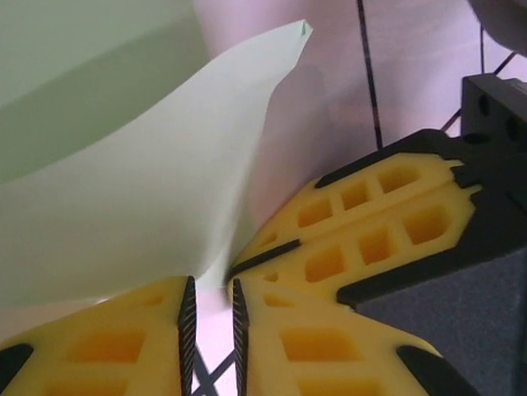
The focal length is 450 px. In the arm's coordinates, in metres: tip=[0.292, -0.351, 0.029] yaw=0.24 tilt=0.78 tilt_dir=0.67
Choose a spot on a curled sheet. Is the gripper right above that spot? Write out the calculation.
Curled sheet: at (144, 205)
Where the gripper would land: (162, 266)
Error right in the picture ≈ -0.005 m
Error up in the picture ≈ 0.017 m
Picture right, in the arm's axes = (cos(yaw), sin(yaw)) = (cos(0.24), sin(0.24)) = (0.971, 0.238)
Picture up, in the arm's axes = (-sin(yaw), cos(yaw)) = (-0.238, 0.971)
Move = error right * picture right + error up * picture up = -0.005 * (0.971, 0.238) + 0.017 * (-0.238, 0.971) = (-0.009, 0.015) m
Goal = tip + move = (0.292, -0.351) + (-0.009, 0.015) = (0.283, -0.336) m
Distance to move = sqrt((-0.009)^2 + 0.015^2) = 0.017 m
Lined up (within 0.02 m)? 0.017 < 0.02, so yes
